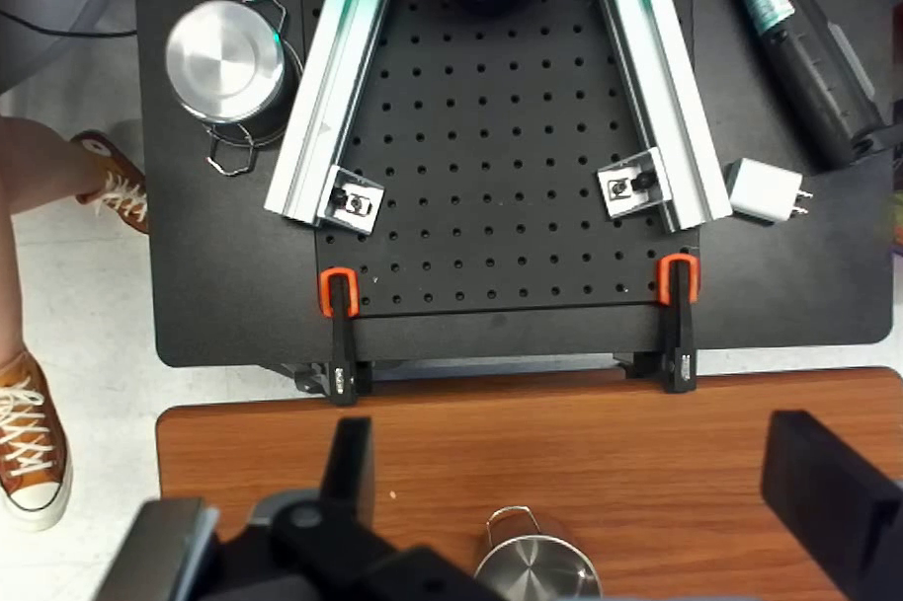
1. Suppose the white charger moved straight down the image without any sideways drift. Would it end up in the right half of the frame?
yes
2. After flipping this image so left swaps with right, is the white charger on the left or right?
left
